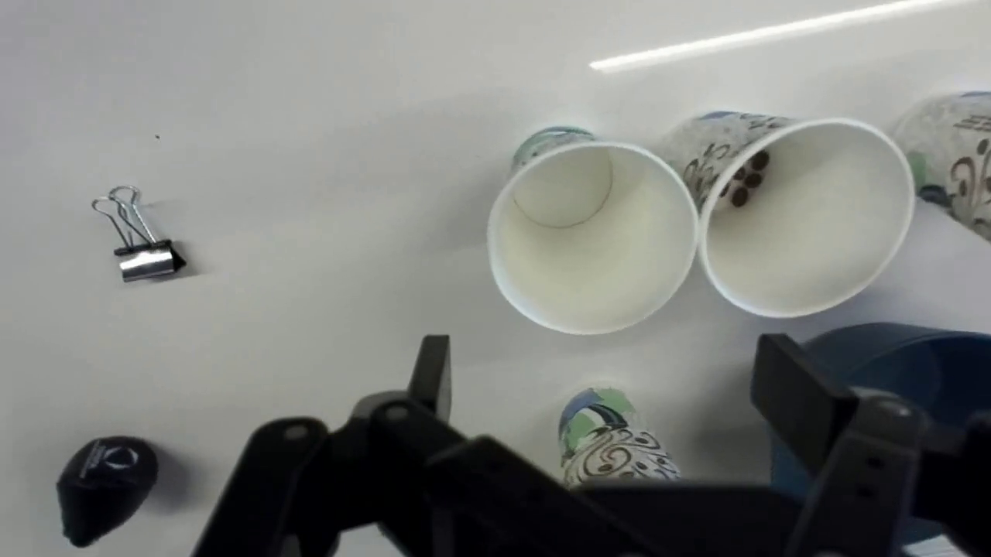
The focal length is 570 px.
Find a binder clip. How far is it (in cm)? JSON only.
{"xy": [149, 256], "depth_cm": 34.0}
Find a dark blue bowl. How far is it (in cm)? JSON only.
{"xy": [917, 362], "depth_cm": 40.3}
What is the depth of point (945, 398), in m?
0.408
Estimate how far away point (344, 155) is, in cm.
32.8
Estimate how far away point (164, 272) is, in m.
0.344
